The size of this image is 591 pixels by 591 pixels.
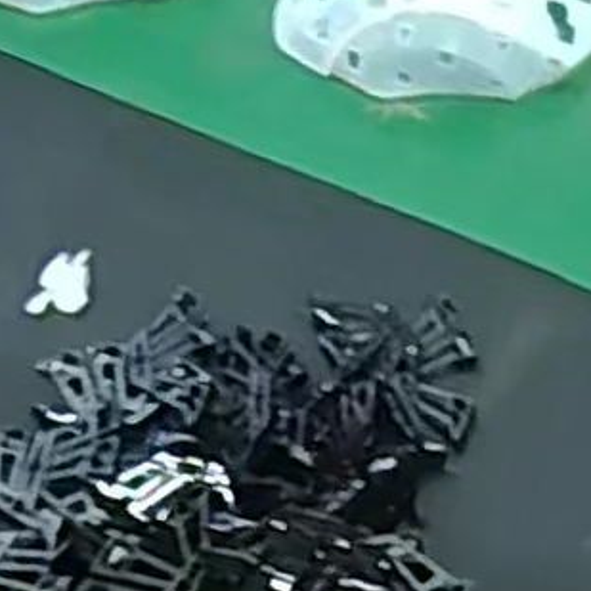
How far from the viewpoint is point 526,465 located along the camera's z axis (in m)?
0.378

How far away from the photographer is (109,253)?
420mm

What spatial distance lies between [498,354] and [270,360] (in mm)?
69

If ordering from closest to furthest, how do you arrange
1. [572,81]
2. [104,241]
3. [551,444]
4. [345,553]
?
[345,553] → [551,444] → [104,241] → [572,81]

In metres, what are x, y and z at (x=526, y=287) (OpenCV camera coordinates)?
(0.072, -0.002, 0.405)

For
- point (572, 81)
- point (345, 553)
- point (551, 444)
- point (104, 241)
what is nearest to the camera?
point (345, 553)

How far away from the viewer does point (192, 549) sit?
1.163ft

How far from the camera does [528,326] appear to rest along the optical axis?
39.9cm

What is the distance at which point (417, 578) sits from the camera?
348mm

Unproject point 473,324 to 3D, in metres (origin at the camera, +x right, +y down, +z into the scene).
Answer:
(0.055, 0.009, 0.401)

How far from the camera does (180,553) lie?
35.3 centimetres

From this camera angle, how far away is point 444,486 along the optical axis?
1.235ft

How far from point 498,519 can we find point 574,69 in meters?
0.180

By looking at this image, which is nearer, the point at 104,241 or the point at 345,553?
the point at 345,553

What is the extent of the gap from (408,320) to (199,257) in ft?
0.225

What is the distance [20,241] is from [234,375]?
88mm

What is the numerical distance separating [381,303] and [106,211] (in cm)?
9.4

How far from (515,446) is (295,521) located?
74 millimetres

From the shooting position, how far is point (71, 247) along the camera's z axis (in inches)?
16.68

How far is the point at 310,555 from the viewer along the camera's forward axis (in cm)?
34.5

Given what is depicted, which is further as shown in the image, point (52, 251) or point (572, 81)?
point (572, 81)

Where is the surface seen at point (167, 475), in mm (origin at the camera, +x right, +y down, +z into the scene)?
(-36, 51, 372)
